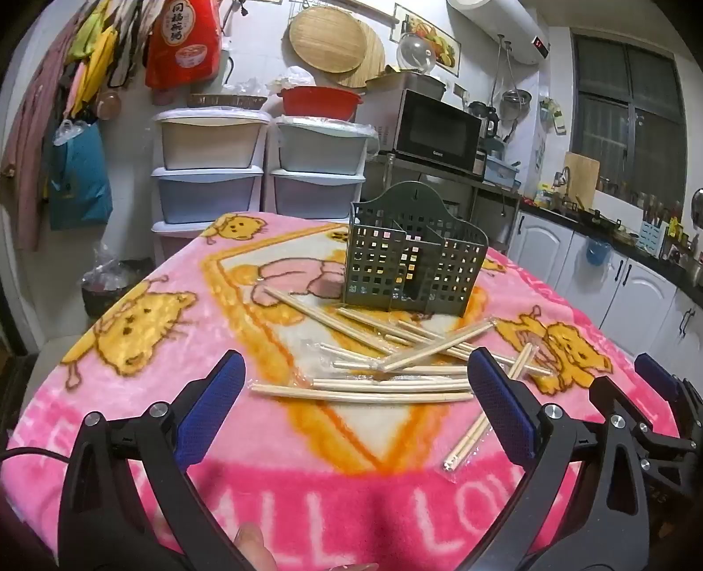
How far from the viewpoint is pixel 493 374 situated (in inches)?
3.46

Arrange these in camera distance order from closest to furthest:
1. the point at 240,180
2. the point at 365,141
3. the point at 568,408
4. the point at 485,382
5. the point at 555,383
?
the point at 485,382 < the point at 568,408 < the point at 555,383 < the point at 240,180 < the point at 365,141

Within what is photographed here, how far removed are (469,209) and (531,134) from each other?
0.840m

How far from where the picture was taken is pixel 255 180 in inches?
30.27

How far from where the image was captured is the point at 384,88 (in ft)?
2.974

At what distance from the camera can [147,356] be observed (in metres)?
0.199

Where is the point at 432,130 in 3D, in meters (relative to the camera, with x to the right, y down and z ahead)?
(0.314, -0.596, 0.898)

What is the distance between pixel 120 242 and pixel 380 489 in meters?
1.190

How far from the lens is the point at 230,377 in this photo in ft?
0.316

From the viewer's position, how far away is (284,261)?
1.467 ft

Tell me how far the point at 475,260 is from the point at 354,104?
0.773m

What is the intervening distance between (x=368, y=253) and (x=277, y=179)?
61.4 cm

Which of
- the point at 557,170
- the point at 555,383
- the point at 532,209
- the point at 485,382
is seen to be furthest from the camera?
the point at 557,170

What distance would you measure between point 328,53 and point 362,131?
20.43 inches

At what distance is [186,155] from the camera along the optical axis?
23.77 inches

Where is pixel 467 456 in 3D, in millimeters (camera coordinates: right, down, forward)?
(86, 129, 162)

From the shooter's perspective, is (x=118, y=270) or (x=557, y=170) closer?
(x=118, y=270)

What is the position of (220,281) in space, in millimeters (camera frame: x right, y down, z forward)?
(-183, -5, 352)

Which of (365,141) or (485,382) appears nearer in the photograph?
(485,382)

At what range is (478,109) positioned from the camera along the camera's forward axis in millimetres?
1084

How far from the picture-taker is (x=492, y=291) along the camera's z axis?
0.453 m

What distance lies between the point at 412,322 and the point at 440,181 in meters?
1.506

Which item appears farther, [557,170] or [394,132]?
[557,170]
